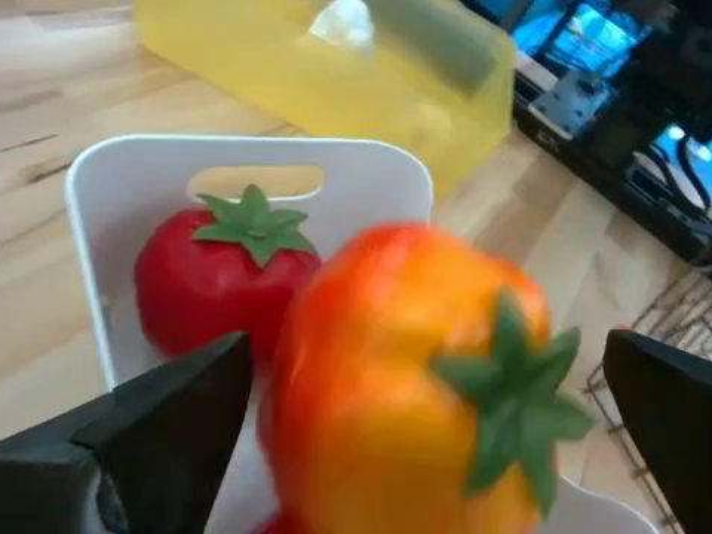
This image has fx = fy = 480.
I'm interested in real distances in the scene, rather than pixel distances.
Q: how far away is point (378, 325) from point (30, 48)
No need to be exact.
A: 0.31 m
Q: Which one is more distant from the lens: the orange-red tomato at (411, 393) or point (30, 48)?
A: Point (30, 48)
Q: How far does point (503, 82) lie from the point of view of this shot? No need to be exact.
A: 0.36 m
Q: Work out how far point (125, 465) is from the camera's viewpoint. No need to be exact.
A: 0.07 m
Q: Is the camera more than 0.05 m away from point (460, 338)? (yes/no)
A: Yes
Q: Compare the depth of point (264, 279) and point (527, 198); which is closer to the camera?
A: Point (264, 279)
